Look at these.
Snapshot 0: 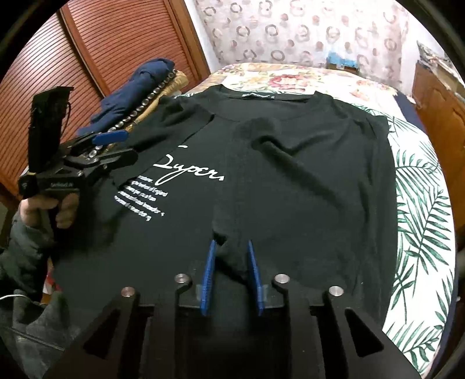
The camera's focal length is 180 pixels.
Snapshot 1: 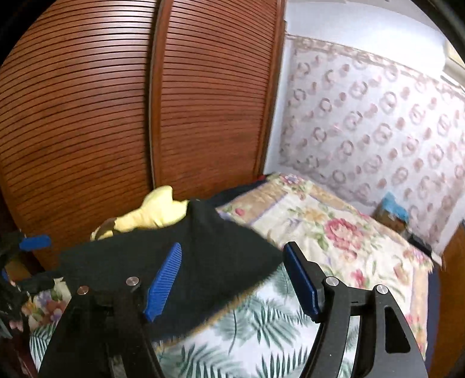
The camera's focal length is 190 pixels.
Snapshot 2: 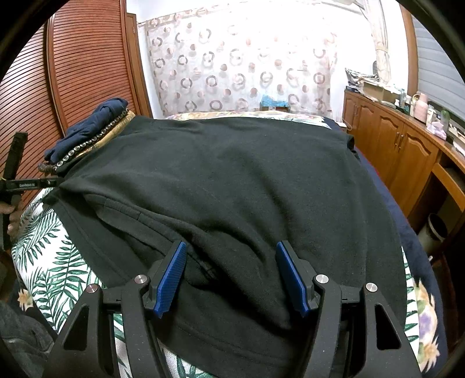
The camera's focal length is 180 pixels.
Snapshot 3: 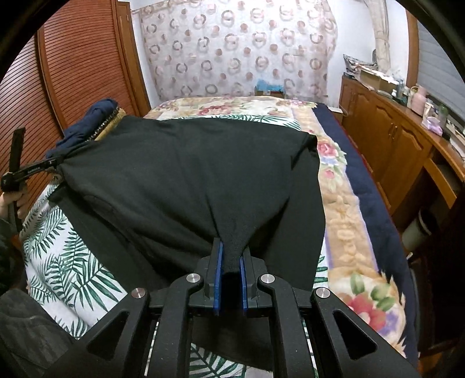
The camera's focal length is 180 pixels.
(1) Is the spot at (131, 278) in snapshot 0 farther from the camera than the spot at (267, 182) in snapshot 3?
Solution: nope
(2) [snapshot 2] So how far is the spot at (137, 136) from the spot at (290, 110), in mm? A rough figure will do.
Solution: 1893 mm
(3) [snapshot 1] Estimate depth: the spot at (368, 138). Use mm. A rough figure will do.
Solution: 1010 mm
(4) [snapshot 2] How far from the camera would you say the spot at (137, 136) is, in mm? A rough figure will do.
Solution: 306 mm
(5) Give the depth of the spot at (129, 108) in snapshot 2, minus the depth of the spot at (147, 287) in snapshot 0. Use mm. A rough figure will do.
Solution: 924 mm
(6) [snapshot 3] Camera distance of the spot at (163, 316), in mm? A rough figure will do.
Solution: 50 mm
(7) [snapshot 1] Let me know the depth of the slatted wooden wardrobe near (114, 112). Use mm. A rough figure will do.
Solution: 510 mm
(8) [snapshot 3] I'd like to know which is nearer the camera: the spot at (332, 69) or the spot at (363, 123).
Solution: the spot at (363, 123)
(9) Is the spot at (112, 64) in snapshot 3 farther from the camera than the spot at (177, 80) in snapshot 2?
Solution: nope
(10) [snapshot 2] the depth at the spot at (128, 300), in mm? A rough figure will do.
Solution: 57 mm
